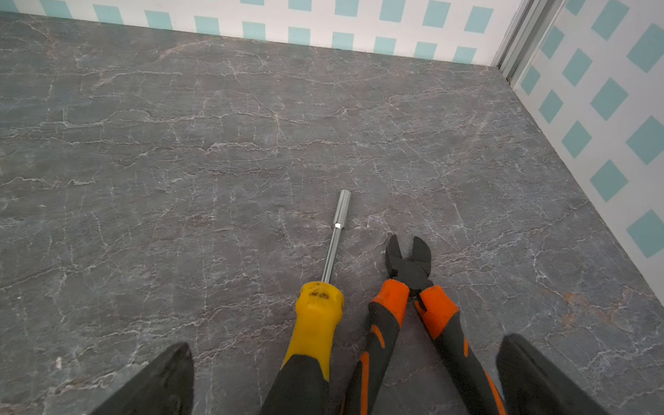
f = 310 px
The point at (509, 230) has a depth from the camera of 242 mm.
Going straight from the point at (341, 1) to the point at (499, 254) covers 348 mm.
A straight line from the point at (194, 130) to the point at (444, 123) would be 248 mm long.
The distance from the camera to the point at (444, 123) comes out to 320 mm.
